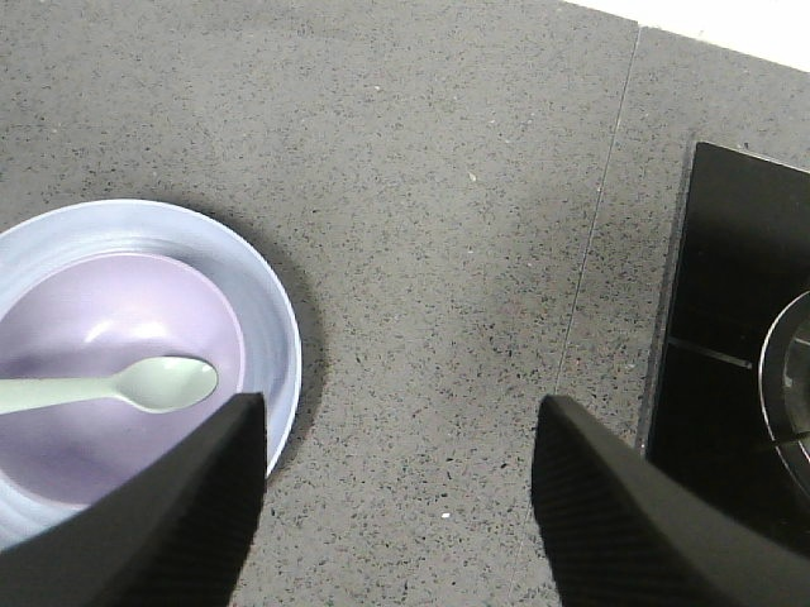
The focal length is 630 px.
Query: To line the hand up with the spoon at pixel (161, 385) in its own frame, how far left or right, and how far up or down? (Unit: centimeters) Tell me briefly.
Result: You'd move 13.7 cm to the left and 11.2 cm down.
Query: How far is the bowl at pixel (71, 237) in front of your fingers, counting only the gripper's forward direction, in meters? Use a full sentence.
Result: Projected onto the approach axis, the distance from the fingertips to the bowl at pixel (71, 237) comes to 0.281 m.
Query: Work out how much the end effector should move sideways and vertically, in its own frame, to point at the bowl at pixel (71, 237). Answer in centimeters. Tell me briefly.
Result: It's 20.7 cm to the left and 4.3 cm down.
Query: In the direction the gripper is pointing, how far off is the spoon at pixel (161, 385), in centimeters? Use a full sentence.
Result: The forward distance from the fingertips along the gripper's axis to the spoon at pixel (161, 385) is 21.5 cm.
